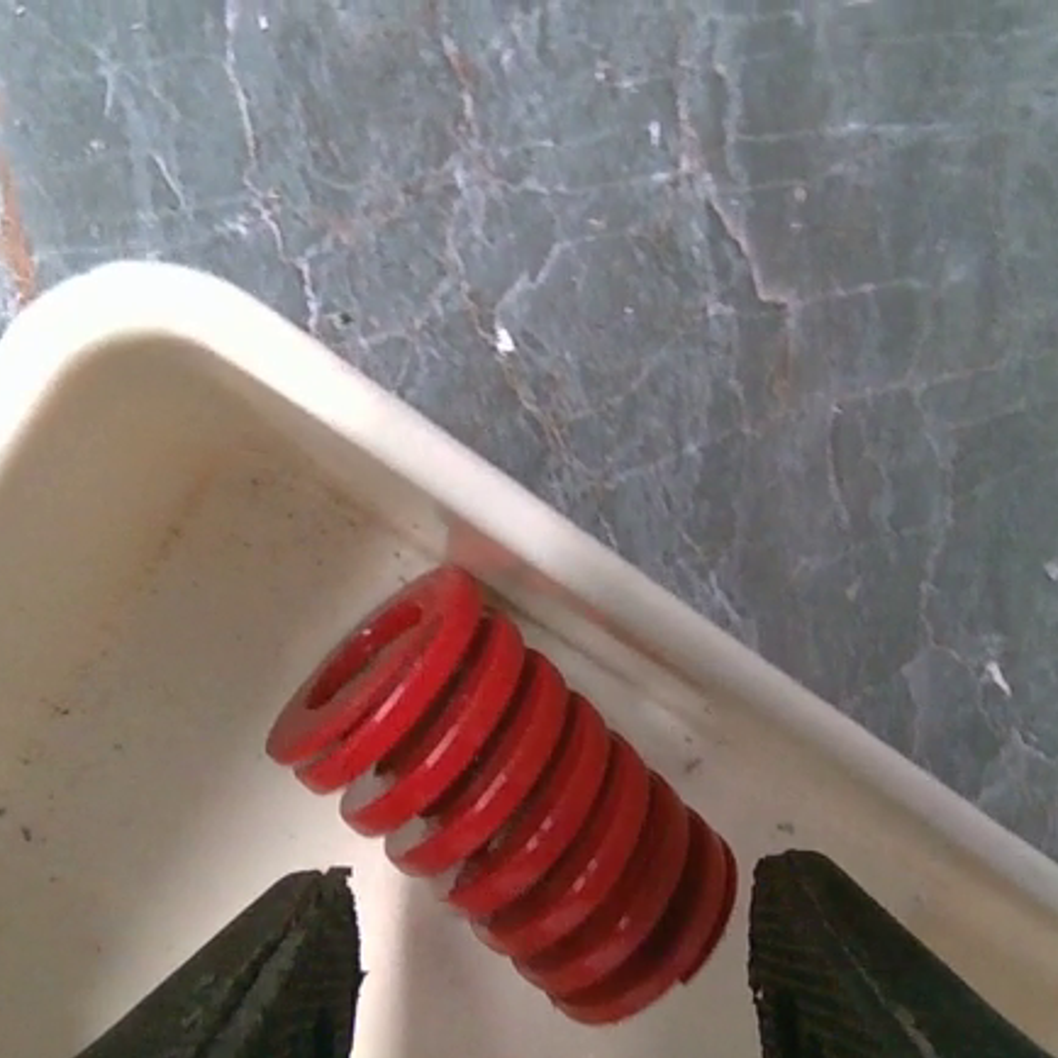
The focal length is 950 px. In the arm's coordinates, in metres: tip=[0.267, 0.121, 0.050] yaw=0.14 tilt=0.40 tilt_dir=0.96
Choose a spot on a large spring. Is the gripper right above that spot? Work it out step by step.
Large spring: pixel (459, 749)
Spot straight below the gripper: (521, 894)
Gap right in the picture ~ -0.006 m
Gap up in the picture ~ 0.016 m
Picture right, in the arm's axes = (cos(yaw), sin(yaw)) = (cos(0.14), sin(0.14)) = (0.990, 0.140)
Picture up, in the arm's axes = (-sin(yaw), cos(yaw)) = (-0.140, 0.990)
Move = gap right * picture right + gap up * picture up = -0.006 * (0.990, 0.140) + 0.016 * (-0.140, 0.990) = (-0.008, 0.015) m
Goal = tip + move = (0.267, 0.121) + (-0.008, 0.015) = (0.259, 0.136) m
Length of the move = sqrt((-0.008)**2 + 0.015**2) = 0.017 m
Lined up (within 0.02 m)? 0.017 < 0.02, so yes
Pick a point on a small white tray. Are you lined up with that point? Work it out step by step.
Small white tray: pixel (15, 791)
Spot straight below the gripper: (521, 894)
Gap right in the picture ~ -0.055 m
Gap up in the picture ~ 0.004 m
Picture right, in the arm's axes = (cos(yaw), sin(yaw)) = (cos(0.14), sin(0.14)) = (0.990, 0.140)
Picture up, in the arm's axes = (-sin(yaw), cos(yaw)) = (-0.140, 0.990)
Move = gap right * picture right + gap up * picture up = -0.055 * (0.990, 0.140) + 0.004 * (-0.140, 0.990) = (-0.055, -0.004) m
Goal = tip + move = (0.267, 0.121) + (-0.055, -0.004) = (0.212, 0.117) m
Length of the move = sqrt((-0.055)**2 + (-0.004)**2) = 0.055 m
Lined up (within 0.02 m)? 0.055 >= 0.02, so no
